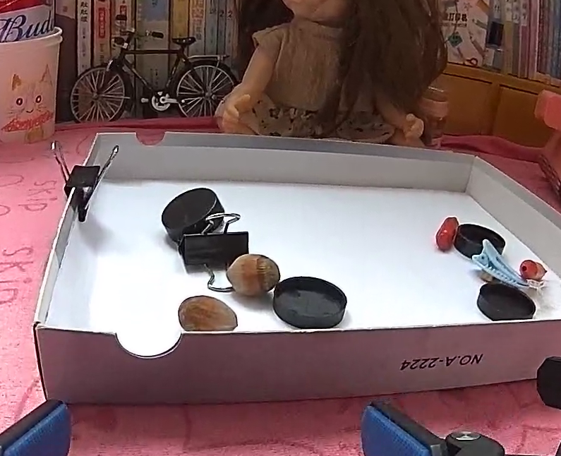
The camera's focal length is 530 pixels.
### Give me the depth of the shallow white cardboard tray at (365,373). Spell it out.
Seven inches.

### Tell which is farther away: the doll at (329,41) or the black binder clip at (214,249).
The doll.

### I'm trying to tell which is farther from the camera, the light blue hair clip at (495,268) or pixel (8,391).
The light blue hair clip at (495,268).

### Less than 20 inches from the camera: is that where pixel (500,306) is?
Yes.

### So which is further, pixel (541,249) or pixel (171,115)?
Pixel (171,115).

